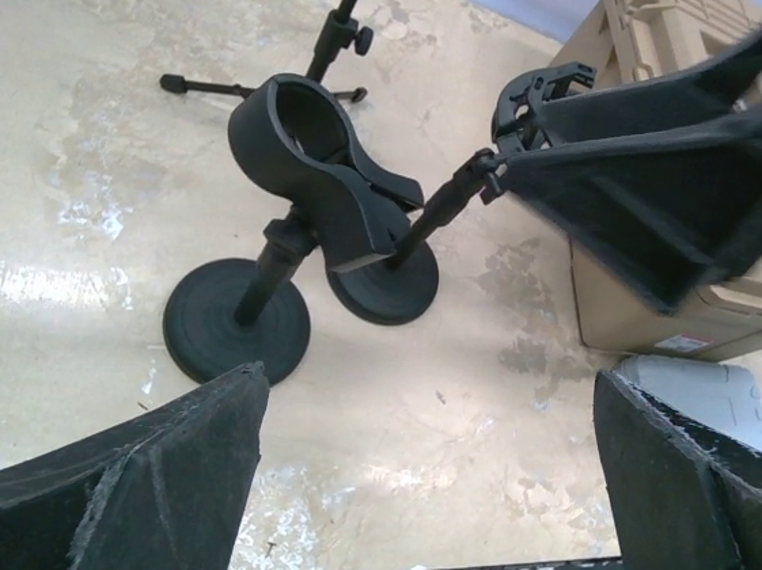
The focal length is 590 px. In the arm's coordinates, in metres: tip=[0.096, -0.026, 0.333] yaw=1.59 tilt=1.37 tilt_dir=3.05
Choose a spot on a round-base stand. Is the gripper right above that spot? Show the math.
Round-base stand: pixel (211, 344)
Going straight down, the gripper lands at: (221, 515)
Offset right in the picture ~ -0.031 m
Offset up in the picture ~ 0.115 m
Picture right, in the arm's axes = (cos(yaw), sin(yaw)) = (cos(1.59), sin(1.59)) = (-0.019, 1.000)
Picture up, in the arm's axes = (-sin(yaw), cos(yaw)) = (-1.000, -0.019)
Move = offset right * picture right + offset up * picture up = -0.031 * (-0.019, 1.000) + 0.115 * (-1.000, -0.019) = (-0.114, -0.033) m
New position = tip + move = (0.096, -0.026) + (-0.114, -0.033) = (-0.018, -0.059) m
Distance to move = sqrt((-0.114)**2 + (-0.033)**2) = 0.119 m
Lined up (within 0.02 m)? 0.119 >= 0.02, so no
